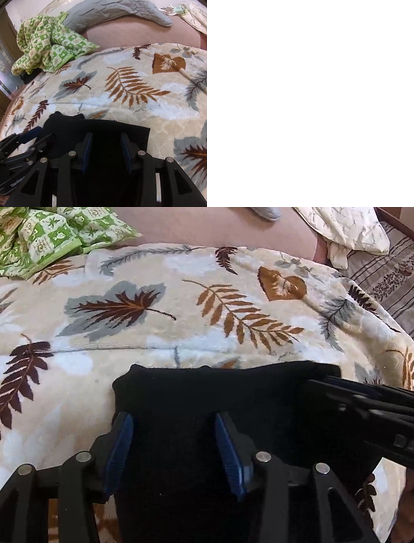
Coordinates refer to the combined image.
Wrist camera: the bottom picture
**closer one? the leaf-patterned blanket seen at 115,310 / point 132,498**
Point 132,498.

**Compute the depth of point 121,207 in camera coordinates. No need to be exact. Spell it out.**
Three hundred fifty-six millimetres.

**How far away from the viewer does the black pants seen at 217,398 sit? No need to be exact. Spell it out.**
One hundred forty-four millimetres.

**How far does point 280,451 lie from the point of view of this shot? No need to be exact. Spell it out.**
One hundred forty-three millimetres.

